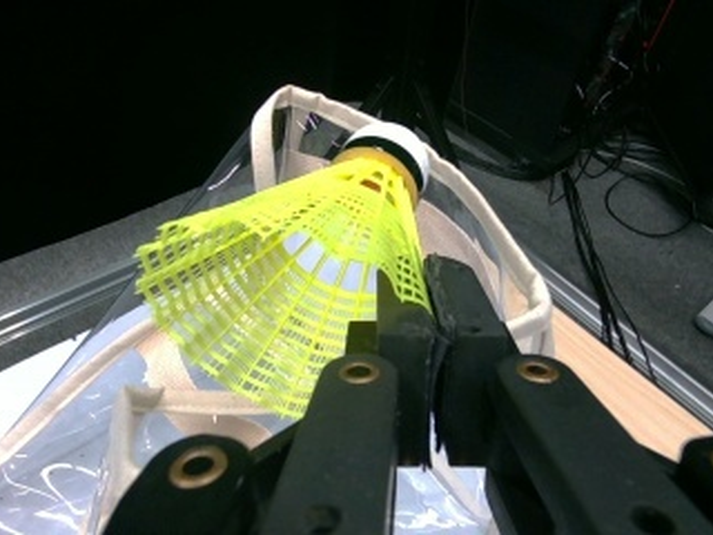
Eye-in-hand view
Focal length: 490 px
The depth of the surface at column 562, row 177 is 1571 millimetres.
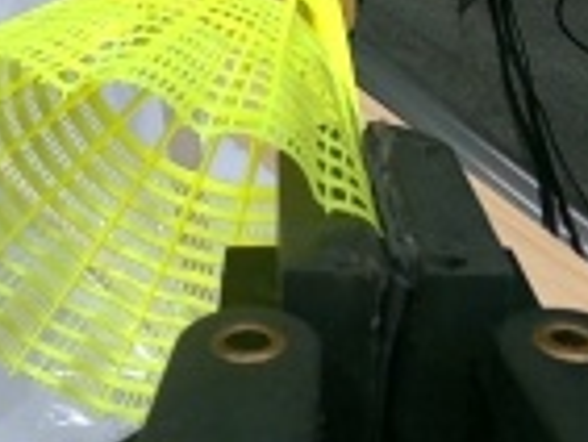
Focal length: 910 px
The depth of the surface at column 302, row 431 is 62 millimetres.
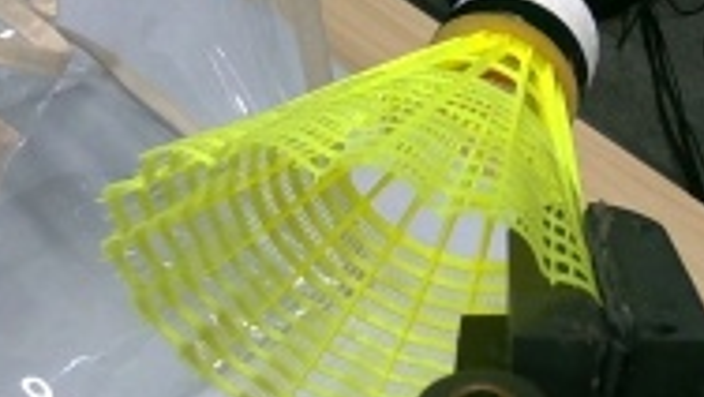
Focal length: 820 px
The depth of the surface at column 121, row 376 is 344 millimetres.
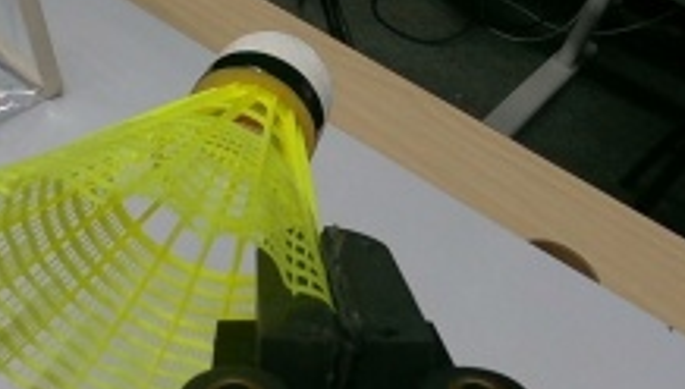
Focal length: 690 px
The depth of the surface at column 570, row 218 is 409 millimetres.
